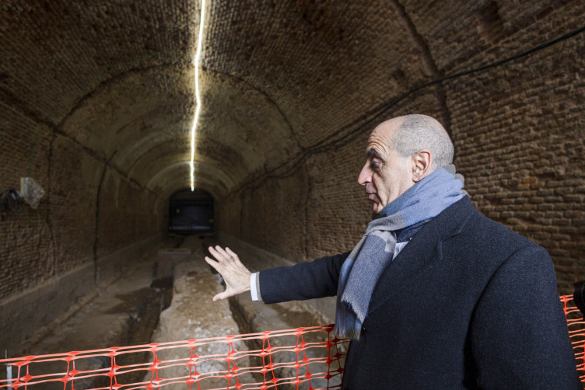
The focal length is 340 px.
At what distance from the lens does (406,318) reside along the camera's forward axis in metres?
1.23

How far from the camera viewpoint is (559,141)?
321cm

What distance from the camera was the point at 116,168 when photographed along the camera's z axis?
11.5 m

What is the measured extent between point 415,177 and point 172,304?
7351 millimetres

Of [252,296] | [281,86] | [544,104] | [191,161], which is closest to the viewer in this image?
[252,296]

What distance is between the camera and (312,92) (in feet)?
21.8

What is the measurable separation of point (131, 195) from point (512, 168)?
586 inches

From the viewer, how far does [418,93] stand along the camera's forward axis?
4714mm

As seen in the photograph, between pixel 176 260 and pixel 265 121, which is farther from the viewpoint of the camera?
pixel 176 260

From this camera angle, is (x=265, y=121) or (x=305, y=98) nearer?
(x=305, y=98)

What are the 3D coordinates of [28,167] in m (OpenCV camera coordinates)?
(-4.87, -0.51, 6.05)

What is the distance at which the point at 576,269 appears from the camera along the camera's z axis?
3137 mm

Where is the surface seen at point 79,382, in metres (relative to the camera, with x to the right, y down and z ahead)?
(-2.84, 2.51, 4.38)

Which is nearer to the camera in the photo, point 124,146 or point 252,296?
point 252,296

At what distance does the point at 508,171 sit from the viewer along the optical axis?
3665mm

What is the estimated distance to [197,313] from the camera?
684 centimetres

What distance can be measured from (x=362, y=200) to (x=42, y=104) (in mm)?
5922

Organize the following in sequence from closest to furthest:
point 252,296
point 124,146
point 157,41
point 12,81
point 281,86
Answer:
point 252,296 < point 12,81 < point 157,41 < point 281,86 < point 124,146

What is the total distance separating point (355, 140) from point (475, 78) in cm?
258

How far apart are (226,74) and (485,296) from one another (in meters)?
7.26

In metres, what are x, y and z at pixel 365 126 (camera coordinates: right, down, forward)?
(1.27, -1.21, 5.93)

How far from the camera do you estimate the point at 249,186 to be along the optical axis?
1605cm

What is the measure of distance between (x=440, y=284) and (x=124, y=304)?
376 inches
